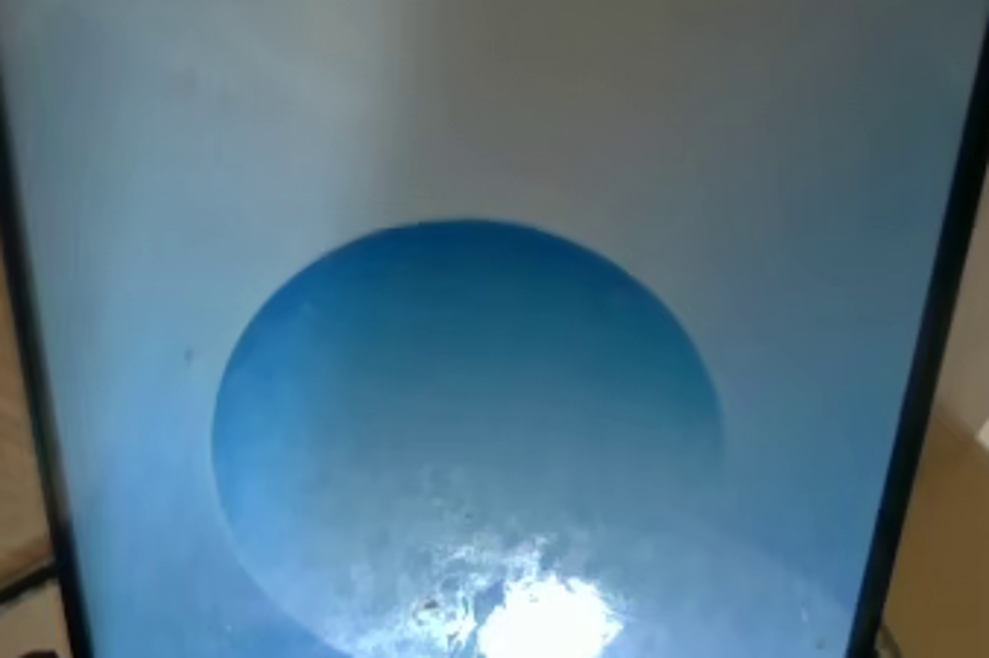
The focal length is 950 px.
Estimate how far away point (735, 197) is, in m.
0.07
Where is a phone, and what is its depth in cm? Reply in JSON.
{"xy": [487, 135], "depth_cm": 6.9}
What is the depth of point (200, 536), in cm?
8.2
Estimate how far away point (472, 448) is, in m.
0.08
